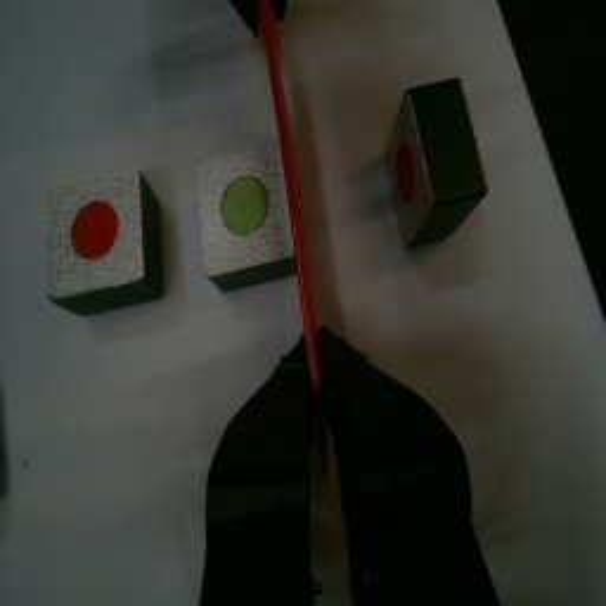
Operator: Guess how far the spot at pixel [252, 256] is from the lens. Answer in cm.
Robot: 12.9 cm
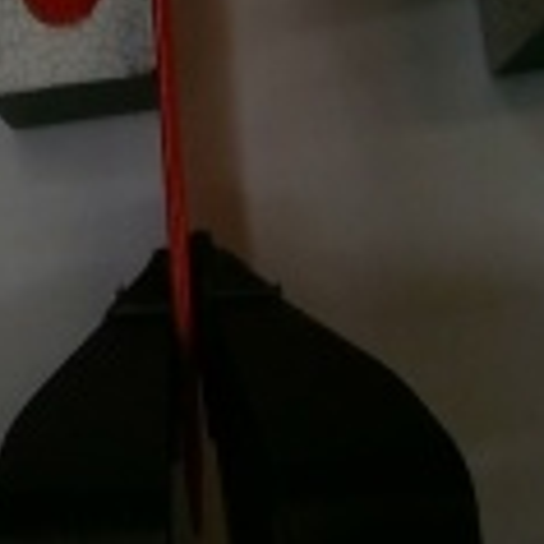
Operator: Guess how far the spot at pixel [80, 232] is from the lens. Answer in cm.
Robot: 14.8 cm
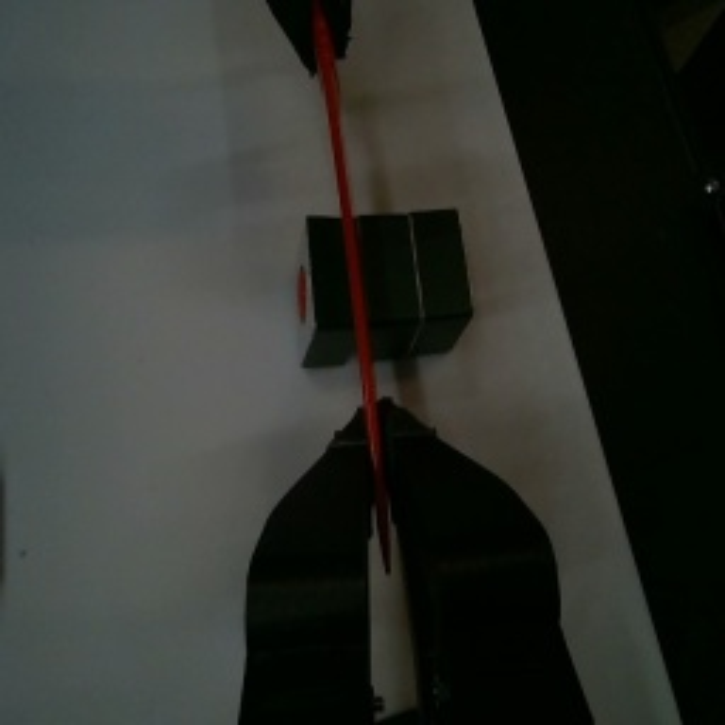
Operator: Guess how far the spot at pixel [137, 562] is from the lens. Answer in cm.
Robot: 16.6 cm
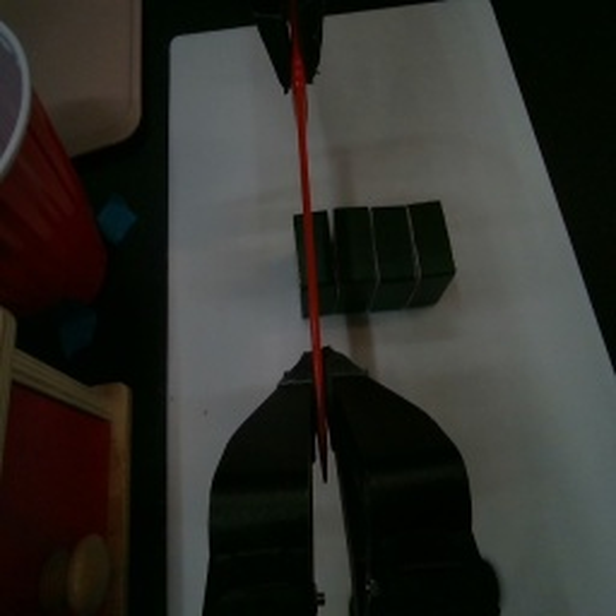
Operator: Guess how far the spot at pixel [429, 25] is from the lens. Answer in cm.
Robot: 29.7 cm
